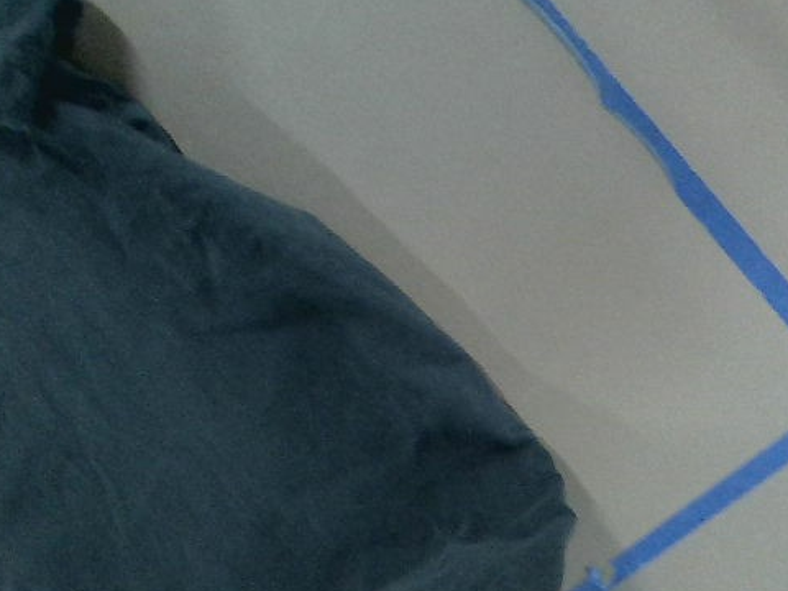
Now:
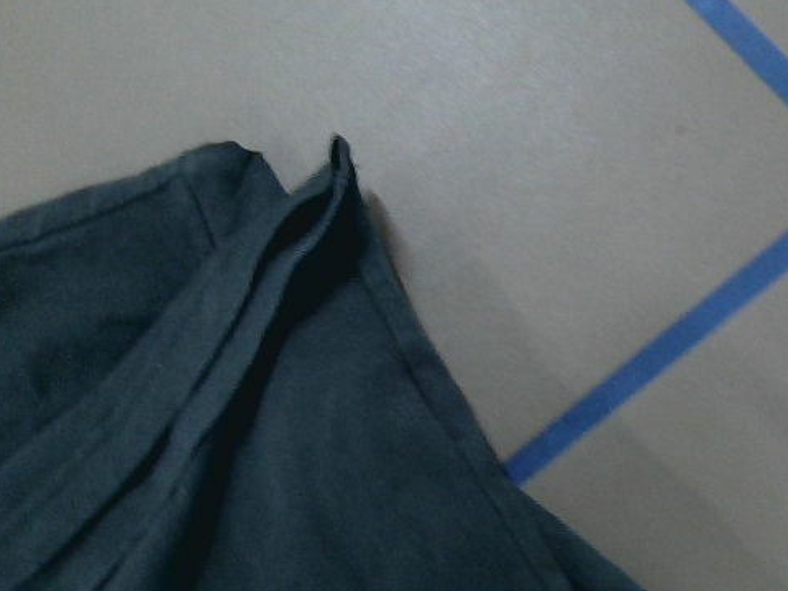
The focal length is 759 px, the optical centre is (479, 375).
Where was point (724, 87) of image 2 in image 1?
out of view
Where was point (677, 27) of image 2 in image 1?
out of view
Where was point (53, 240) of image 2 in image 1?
out of view
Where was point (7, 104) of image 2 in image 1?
out of view
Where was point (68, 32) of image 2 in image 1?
out of view
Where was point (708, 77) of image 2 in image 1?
out of view
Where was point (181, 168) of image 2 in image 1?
out of view
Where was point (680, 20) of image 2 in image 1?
out of view
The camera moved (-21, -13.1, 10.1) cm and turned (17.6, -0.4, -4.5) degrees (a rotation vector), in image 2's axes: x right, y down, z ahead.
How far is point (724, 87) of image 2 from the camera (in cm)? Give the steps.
Same point in image 1: out of view, so can't triangulate
Depth ~ 24.2 cm
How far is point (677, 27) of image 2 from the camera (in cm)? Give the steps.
Same point in image 1: out of view, so can't triangulate
Depth ~ 24.7 cm
